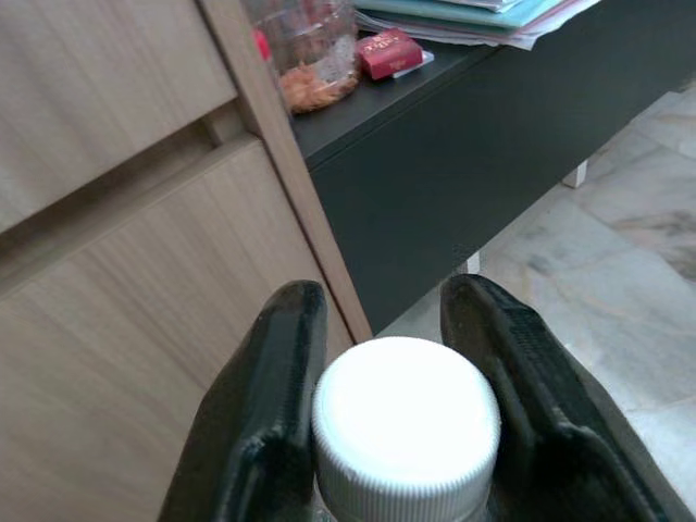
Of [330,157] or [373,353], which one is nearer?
[373,353]

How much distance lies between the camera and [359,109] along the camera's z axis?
19.73 inches

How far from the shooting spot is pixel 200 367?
27.3 cm

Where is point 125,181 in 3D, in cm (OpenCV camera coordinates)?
(-10.8, -3.6, 20.9)

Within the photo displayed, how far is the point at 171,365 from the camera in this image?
258mm

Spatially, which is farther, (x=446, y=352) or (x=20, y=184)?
(x=20, y=184)

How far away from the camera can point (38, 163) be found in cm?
17.0

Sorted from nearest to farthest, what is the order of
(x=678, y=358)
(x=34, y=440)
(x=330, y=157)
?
(x=34, y=440)
(x=330, y=157)
(x=678, y=358)

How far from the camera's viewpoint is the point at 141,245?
214 millimetres

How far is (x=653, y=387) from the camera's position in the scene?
0.715 m

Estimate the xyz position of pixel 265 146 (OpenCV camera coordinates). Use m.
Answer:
(-0.045, -0.058, 0.230)

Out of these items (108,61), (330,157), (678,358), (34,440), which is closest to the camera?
(108,61)

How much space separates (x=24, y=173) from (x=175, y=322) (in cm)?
10.7

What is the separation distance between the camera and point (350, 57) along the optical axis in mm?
527

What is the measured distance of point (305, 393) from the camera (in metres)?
0.063

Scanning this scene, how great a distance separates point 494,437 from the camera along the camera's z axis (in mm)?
61

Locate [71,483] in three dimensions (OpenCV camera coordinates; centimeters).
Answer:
(-16.5, 13.3, 25.6)

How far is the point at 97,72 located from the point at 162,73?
0.080 feet

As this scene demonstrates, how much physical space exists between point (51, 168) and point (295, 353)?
16.2 centimetres

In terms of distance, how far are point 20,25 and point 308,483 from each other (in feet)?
0.570

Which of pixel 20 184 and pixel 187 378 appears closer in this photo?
pixel 20 184

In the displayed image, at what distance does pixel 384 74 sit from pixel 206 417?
528mm

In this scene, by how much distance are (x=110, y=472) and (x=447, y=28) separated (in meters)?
0.553
